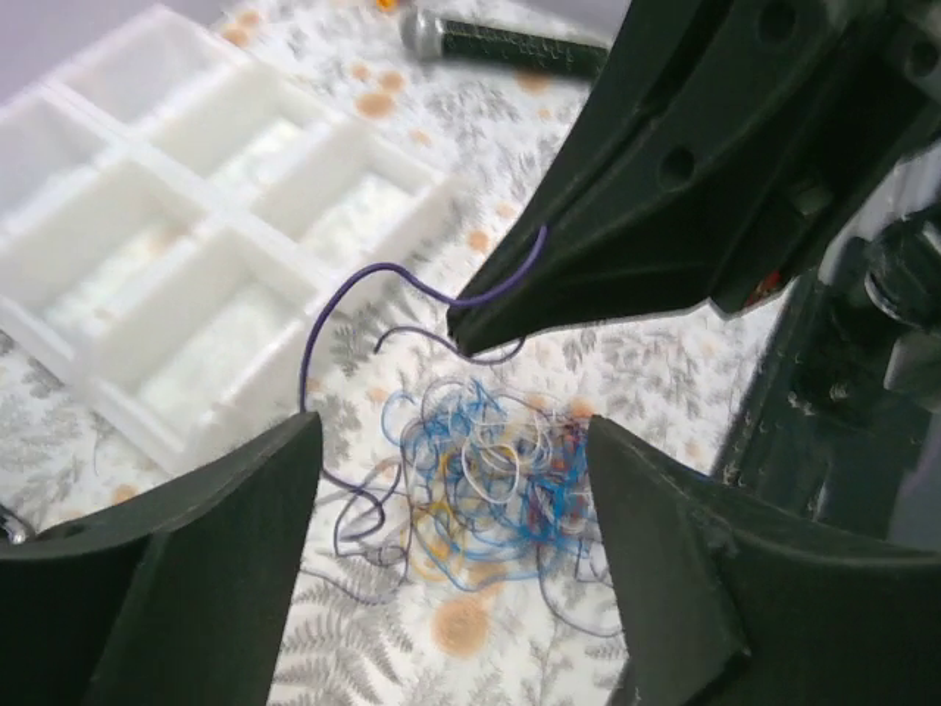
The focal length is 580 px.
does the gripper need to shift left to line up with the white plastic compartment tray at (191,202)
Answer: Yes
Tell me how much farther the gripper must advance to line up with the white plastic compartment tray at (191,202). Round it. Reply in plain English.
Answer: Moving straight along its axis, the tool tip reaches the level of the white plastic compartment tray at (191,202) after 13 inches.
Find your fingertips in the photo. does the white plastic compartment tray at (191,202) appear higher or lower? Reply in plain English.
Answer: The white plastic compartment tray at (191,202) is higher in the photo.
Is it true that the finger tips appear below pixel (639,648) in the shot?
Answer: No.
